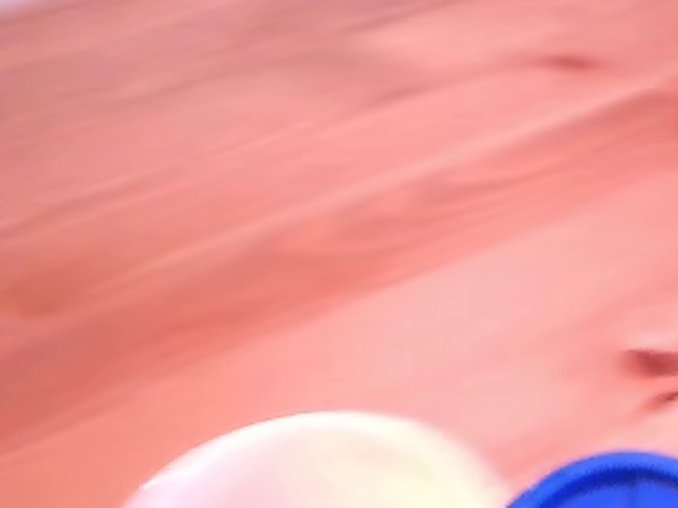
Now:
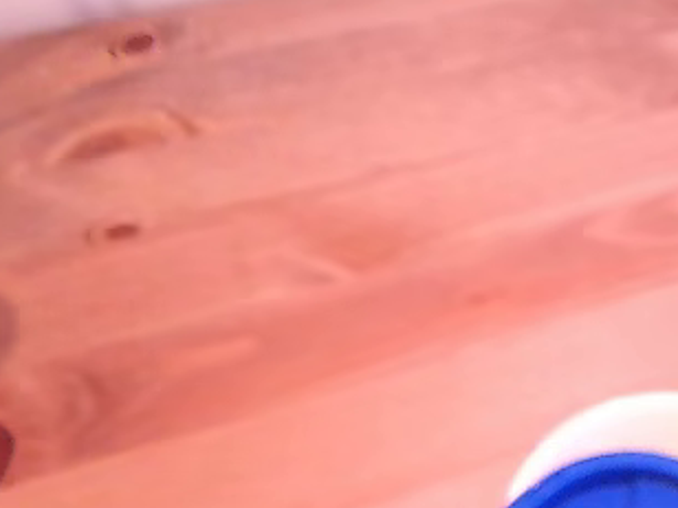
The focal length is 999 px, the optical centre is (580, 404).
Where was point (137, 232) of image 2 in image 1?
out of view
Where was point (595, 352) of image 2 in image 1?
[298, 374]
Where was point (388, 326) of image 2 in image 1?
[66, 377]
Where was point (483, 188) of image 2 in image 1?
[171, 214]
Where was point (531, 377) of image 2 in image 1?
[228, 409]
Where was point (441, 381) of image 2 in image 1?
[127, 428]
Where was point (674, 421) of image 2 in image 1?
[312, 445]
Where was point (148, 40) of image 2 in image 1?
out of view
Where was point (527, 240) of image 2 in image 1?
[221, 264]
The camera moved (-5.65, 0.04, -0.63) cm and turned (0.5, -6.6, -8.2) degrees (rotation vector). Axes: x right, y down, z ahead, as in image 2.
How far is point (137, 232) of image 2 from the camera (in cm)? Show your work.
Match in image 1: out of view, so can't triangulate
Depth by eye ≈ 35.9 cm
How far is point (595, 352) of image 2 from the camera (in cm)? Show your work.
Match in image 1: (298, 374)
Lens distortion: small
Corrected for the turn = (298, 374) rotated by (-0.5, 6.6, 8.2) degrees = (425, 353)
Parallax in x = 425 − 595 = -170 px
Pixels from centre = 425 − 580 = -155 px
Depth = (focal length × move right − pixels from centre × move ahead) / parallax = (999 × (-5.65) − (-155) × (-0.63)) / (-170) = (-5644.35 − 97.65) / (-170) = -5742 / (-170) = 33.8 cm
